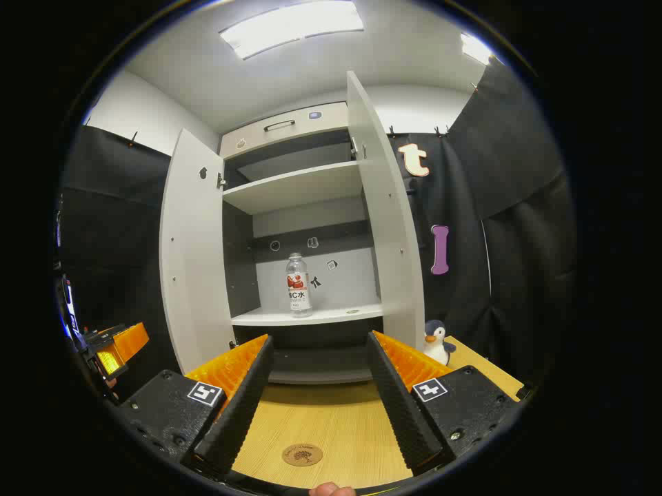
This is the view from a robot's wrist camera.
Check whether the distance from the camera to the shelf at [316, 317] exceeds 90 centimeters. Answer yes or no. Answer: no
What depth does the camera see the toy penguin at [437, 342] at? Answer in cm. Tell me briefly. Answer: The toy penguin at [437, 342] is at a depth of 51.4 centimeters.
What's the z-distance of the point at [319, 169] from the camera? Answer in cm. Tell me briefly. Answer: From the lens, the point at [319, 169] is about 53.8 centimeters away.
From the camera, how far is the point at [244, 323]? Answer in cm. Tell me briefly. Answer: The z-distance from the camera to the point at [244, 323] is 52.7 centimeters.
